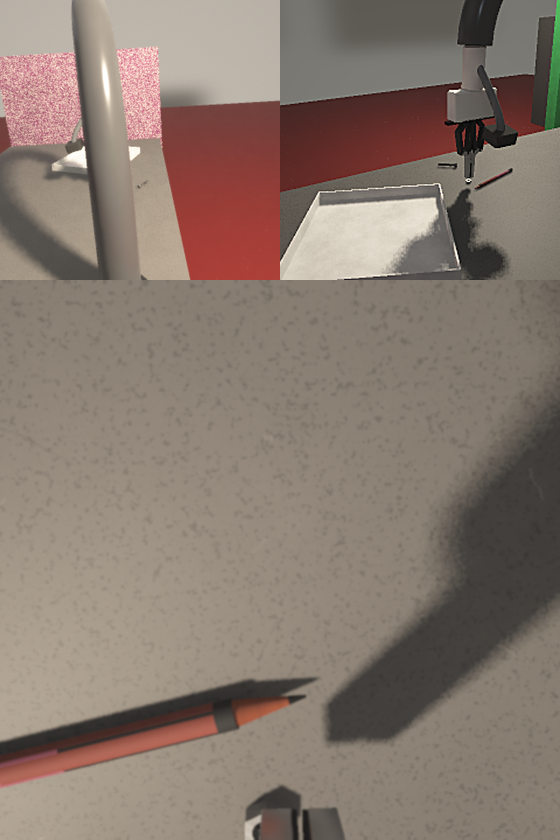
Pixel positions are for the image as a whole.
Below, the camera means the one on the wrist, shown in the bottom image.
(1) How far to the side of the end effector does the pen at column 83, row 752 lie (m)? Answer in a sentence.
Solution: Seen from the wrist camera, the pen at column 83, row 752 is offset from the fingertips by 0.05 meters left.
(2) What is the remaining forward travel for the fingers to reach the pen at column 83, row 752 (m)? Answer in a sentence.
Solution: Along the tool axis, the pen at column 83, row 752 sits beyond the tool tip by 0.01 meters.
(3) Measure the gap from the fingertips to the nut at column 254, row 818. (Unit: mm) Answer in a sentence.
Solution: The gap between the jaw tips and the nut at column 254, row 818 is about 19 millimeters.
